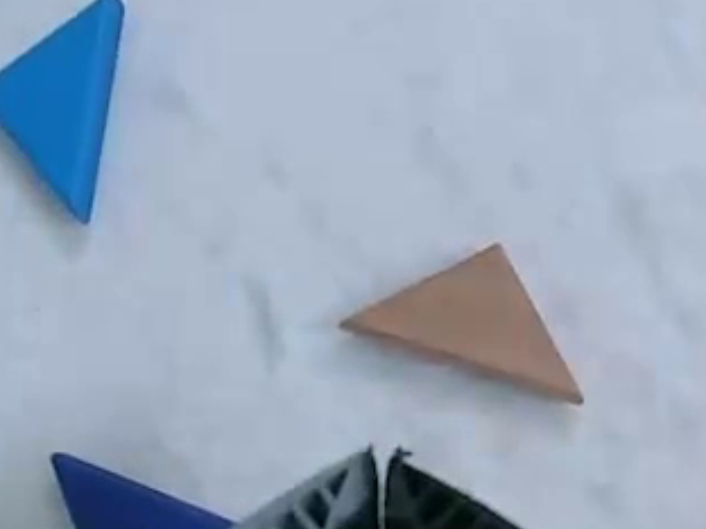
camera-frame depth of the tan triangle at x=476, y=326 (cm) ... 18.8
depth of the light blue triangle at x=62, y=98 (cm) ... 20.4
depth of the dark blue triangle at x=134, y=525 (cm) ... 18.5
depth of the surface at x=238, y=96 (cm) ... 21.1
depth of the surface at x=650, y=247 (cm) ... 19.7
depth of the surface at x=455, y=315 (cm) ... 18.9
